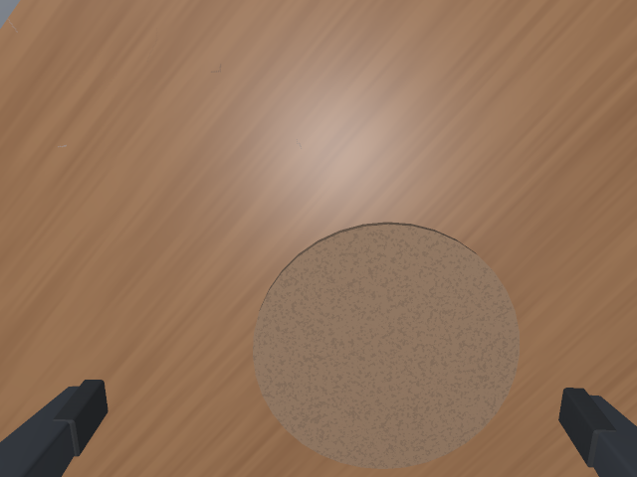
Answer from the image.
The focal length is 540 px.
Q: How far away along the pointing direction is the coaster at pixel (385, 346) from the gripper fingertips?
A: Approximately 7.9 cm.
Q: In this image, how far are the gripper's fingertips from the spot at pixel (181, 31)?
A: Approximately 13.5 cm.
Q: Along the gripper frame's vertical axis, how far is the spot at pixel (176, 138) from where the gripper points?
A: Up: 5.0 cm.
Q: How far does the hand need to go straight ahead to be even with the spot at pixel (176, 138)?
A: Approximately 8.6 cm.
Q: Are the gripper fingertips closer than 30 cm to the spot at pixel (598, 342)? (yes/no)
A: Yes.
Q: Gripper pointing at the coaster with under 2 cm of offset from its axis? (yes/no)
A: No.
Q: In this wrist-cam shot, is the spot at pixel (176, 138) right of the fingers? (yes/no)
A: No.
